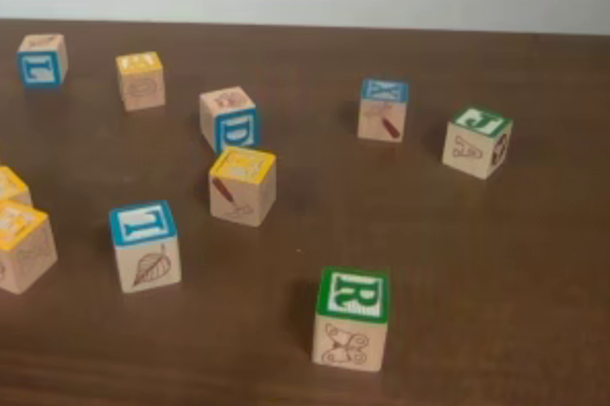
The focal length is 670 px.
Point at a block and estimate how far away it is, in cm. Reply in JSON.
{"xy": [353, 306], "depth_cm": 28.4}
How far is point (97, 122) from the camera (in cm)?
47.7
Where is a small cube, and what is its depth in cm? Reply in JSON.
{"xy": [477, 141], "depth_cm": 40.6}
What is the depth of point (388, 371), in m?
0.29
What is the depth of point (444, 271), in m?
0.34
